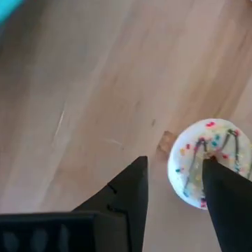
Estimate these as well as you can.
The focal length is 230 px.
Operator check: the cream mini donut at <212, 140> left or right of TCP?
Right, I think.
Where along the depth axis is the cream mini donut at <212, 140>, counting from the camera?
4.2 inches.
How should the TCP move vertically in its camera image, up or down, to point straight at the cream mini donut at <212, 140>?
Shift up.
